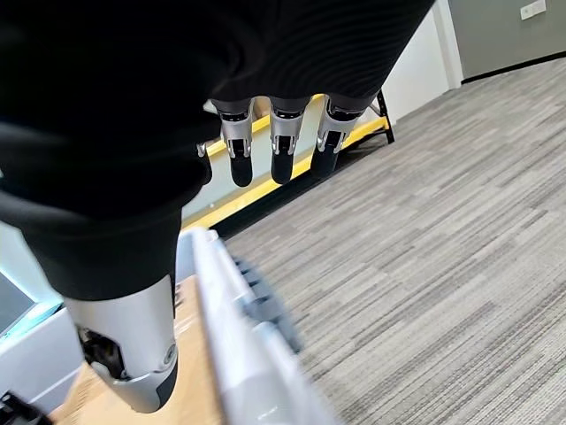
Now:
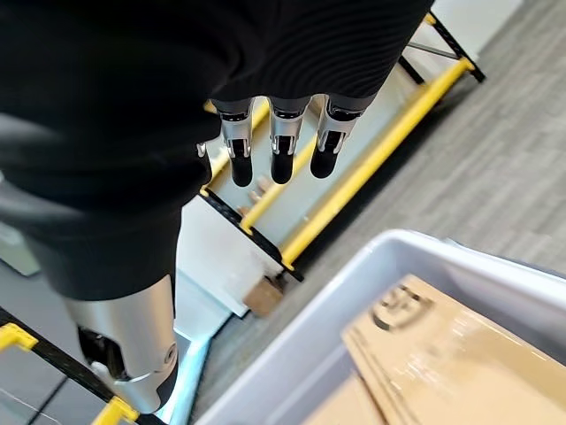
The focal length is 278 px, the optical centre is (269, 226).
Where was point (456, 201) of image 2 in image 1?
[336, 228]
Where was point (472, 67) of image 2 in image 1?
[387, 127]
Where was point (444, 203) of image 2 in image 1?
[327, 227]
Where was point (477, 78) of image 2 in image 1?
[388, 138]
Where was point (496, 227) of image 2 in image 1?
[354, 256]
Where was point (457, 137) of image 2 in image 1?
[357, 179]
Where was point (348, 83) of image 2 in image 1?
on the gripper
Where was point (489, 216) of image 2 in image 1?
[353, 247]
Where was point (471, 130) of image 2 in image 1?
[368, 177]
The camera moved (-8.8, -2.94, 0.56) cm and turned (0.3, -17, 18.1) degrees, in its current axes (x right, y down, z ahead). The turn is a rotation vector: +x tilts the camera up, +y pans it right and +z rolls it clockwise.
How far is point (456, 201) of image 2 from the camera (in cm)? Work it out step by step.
Same point in image 1: (336, 228)
Lens distortion: small
With the camera's turn undone = (336, 228) rotated by (-0.3, 17, -18.1) degrees = (429, 192)
Parallax in x = 429 - 456 = -27 px
Pixels from centre = 429 - 269 = 160 px
Depth = (focal length * move right - pixels from centre * move ahead) / parallax = (278 * (-8.8) - 160 * 0.56) / (-27) = (-2446.4 - 89.6) / (-27) = -2536 / (-27) = 93.9 cm
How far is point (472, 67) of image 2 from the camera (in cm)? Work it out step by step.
Same point in image 1: (387, 127)
Lens distortion: small
With the camera's turn undone = (387, 127) rotated by (-0.3, 17, -18.1) degrees = (453, 60)
Parallax in x = 453 - 472 = -19 px
Pixels from centre = 453 - 269 = 184 px
Depth = (focal length * move right - pixels from centre * move ahead) / parallax = (278 * (-8.8) - 184 * 0.56) / (-19) = (-2446.4 - 103.04) / (-19) = -2549.44 / (-19) = 134.2 cm
